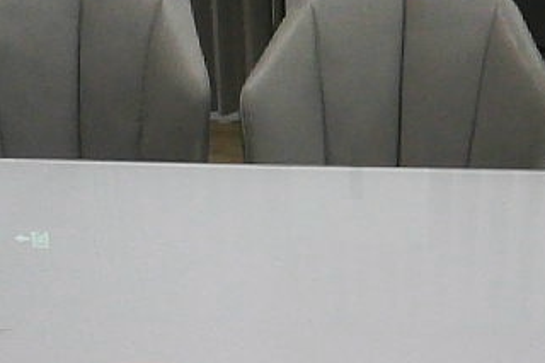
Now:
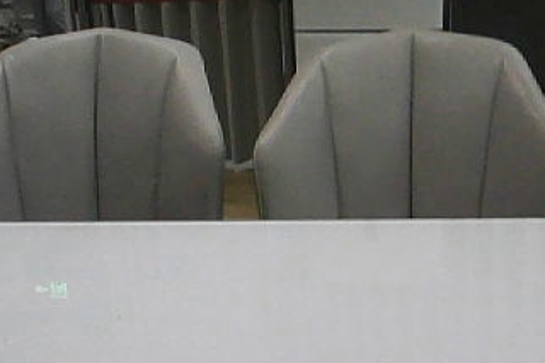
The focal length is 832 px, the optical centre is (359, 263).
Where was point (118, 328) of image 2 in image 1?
[96, 265]
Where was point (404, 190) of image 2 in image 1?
[392, 138]
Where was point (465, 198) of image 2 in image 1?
[453, 150]
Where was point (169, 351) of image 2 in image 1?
[148, 289]
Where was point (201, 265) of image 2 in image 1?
[183, 205]
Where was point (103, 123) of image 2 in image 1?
[85, 62]
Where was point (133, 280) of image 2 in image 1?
[113, 218]
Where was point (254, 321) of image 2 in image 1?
[236, 262]
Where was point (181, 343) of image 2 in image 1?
[160, 281]
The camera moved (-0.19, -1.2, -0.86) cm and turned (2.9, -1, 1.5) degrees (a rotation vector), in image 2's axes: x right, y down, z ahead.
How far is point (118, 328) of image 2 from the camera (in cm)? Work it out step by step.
In image 1: (96, 265)
Lens distortion: small
Without the rotation = (96, 265) rotated by (-2.9, 1, -1.5) degrees = (112, 314)
Parallax in y = 314 - 328 = -14 px
Pixels from centre = 314 - 263 = 51 px
Depth = (focal length × move down - pixels from centre × move ahead) / parallax = (832 × (-1.2) - 51 × (-0.86)) / (-14) = (-998.4 - (-43.86)) / (-14) = -954.54 / (-14) = 68.2 cm
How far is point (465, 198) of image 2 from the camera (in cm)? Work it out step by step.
In image 1: (453, 150)
Lens distortion: small
Without the rotation = (453, 150) rotated by (-2.9, 1, -1.5) degrees = (465, 190)
Parallax in y = 190 - 198 = -8 px, too small to triangulate
Estimated depth ≈ 126.8 cm
